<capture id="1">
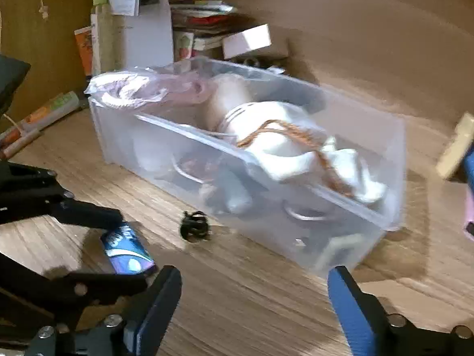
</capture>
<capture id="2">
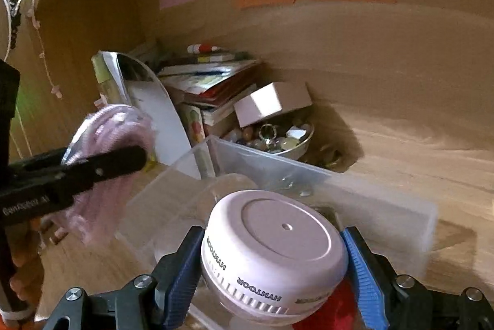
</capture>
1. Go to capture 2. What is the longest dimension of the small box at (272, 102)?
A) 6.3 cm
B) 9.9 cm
B
